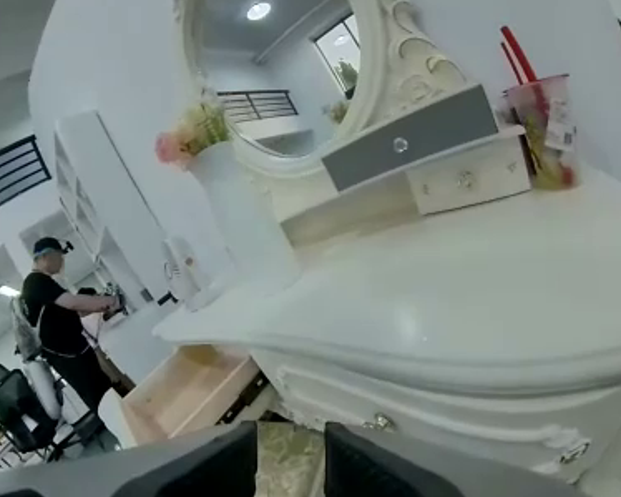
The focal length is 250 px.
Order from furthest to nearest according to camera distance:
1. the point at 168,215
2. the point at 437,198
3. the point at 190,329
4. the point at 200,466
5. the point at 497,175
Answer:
the point at 168,215 → the point at 190,329 → the point at 437,198 → the point at 497,175 → the point at 200,466

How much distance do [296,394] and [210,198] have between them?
316 mm

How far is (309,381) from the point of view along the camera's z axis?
270 mm

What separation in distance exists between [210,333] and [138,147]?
3.555 ft

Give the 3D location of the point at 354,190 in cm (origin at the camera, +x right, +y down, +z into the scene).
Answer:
(6.8, -9.1, 39.6)

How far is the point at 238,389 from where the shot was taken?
324mm

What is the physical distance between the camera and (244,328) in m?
0.324

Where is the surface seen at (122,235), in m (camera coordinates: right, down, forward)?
(-0.987, -0.109, 1.131)

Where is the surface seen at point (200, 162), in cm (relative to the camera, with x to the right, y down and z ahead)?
(-15.4, -12.9, 34.0)

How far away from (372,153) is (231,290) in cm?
41.1

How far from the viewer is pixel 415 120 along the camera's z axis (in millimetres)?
301

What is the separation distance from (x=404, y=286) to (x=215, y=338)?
291mm

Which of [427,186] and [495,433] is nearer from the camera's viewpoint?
[495,433]

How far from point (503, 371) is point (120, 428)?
0.474 meters

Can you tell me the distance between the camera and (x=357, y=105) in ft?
1.570

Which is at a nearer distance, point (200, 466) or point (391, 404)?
point (200, 466)

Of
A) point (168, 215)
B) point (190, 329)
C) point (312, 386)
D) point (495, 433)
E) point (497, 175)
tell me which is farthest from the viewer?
point (168, 215)

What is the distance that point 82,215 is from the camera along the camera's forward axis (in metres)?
1.328

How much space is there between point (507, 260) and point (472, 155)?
189 mm

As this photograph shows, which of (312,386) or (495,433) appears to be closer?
(495,433)

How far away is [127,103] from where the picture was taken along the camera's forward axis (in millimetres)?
894

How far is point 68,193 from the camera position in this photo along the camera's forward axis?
1.273 meters

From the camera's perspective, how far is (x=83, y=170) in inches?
40.49
